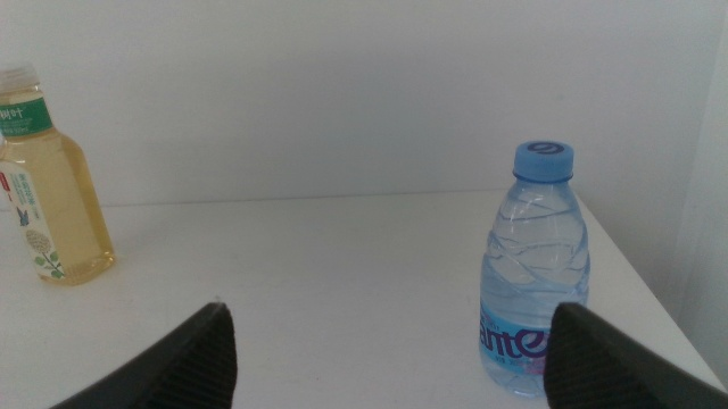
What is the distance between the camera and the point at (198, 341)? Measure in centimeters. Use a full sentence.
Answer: From the viewpoint of this photo, the point at (198, 341) is 9.6 cm away.
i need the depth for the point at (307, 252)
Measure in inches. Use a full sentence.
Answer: From where the picture was taken, the point at (307, 252) is about 20.3 in away.
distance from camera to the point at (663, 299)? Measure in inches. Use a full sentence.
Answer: In camera coordinates, the point at (663, 299) has a depth of 27.4 in.
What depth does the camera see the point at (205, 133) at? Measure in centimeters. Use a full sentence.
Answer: The estimated depth of the point at (205, 133) from the camera is 62.3 cm.
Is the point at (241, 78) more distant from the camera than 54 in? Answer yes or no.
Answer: no
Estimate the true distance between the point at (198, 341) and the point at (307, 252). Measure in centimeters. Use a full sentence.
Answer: From the point at (198, 341) to the point at (307, 252) it is 42.2 cm.
